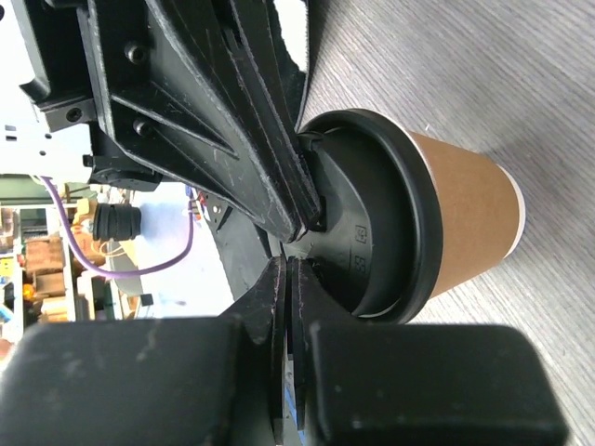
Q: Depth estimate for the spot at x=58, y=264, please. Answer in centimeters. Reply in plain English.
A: 349.5 cm, roughly.
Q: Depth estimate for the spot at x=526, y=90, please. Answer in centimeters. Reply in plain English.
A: 17.0 cm, roughly.
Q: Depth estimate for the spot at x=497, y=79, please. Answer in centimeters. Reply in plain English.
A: 18.1 cm, roughly.
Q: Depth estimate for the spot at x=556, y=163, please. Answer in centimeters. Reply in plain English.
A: 16.2 cm, roughly.
